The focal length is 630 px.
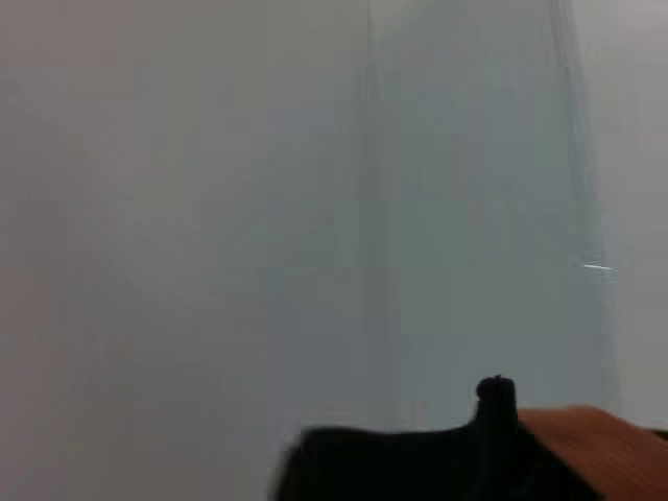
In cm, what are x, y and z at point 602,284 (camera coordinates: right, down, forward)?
(34.9, 3.9, 81.2)

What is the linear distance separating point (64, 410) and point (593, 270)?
634mm

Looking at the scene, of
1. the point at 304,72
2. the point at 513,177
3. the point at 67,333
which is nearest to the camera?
the point at 67,333

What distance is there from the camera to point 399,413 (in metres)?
0.634

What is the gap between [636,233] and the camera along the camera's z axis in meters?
0.799

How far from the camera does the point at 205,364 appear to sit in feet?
1.741

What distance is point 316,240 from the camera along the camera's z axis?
2.026 feet

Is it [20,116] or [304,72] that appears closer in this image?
[20,116]

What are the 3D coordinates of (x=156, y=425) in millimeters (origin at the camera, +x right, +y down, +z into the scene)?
(-133, 134, 500)

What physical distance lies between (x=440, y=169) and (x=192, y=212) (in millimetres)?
300

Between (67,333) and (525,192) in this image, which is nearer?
(67,333)

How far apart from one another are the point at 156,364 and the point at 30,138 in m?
0.196

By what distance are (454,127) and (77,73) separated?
408mm

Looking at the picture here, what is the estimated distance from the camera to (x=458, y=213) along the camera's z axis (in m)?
0.715

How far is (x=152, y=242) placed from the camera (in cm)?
52.4

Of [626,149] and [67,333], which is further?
[626,149]

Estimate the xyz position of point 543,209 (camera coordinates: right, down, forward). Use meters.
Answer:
(0.263, -0.054, 0.780)

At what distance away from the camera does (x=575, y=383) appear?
759mm

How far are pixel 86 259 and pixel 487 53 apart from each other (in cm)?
52.4

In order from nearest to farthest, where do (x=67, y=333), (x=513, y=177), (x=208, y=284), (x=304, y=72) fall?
(x=67, y=333), (x=208, y=284), (x=304, y=72), (x=513, y=177)

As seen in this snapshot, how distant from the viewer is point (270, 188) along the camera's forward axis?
59.8 centimetres

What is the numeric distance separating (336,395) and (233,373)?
0.360ft

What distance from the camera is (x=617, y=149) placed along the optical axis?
32.44 inches
